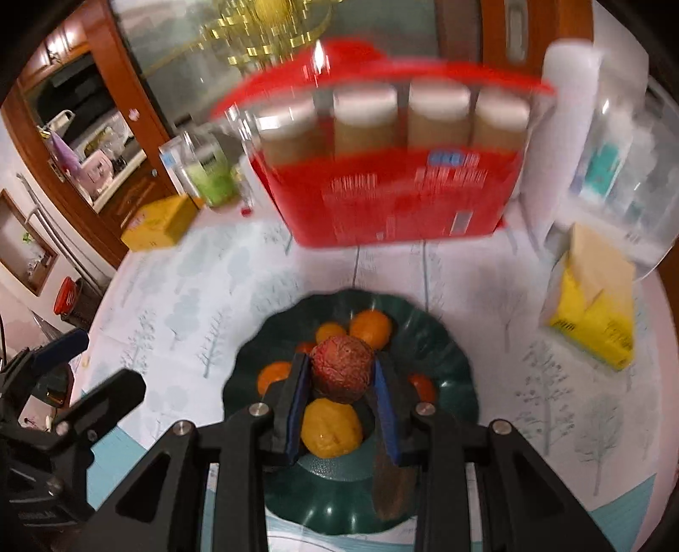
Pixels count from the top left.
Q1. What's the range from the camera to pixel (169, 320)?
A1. Approximately 327 millimetres.

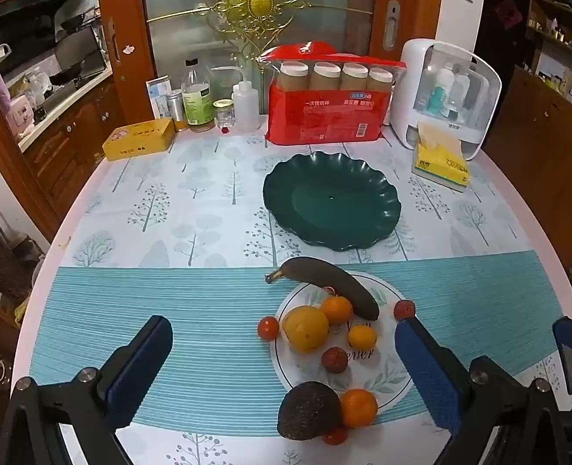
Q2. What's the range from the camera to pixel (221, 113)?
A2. Approximately 628 millimetres.

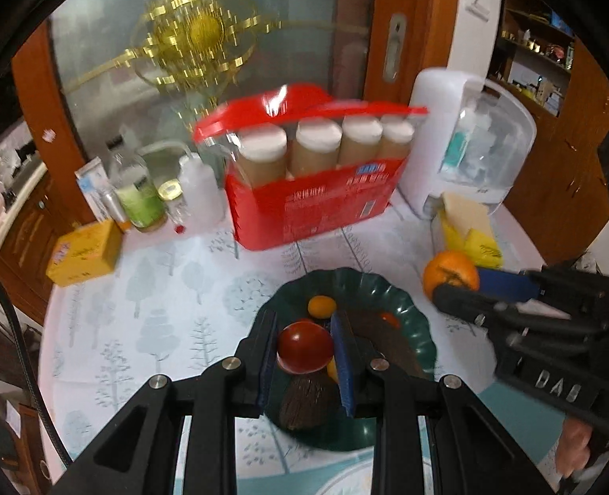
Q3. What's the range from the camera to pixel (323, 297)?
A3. Approximately 309 millimetres.

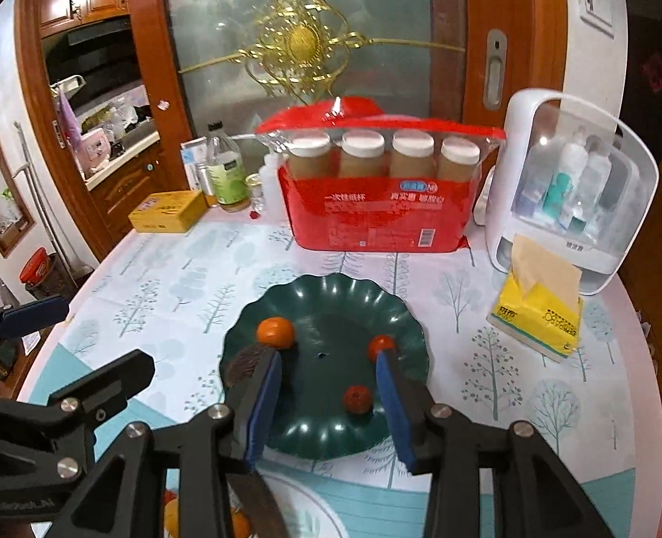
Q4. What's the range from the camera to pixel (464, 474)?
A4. Approximately 50 millimetres.

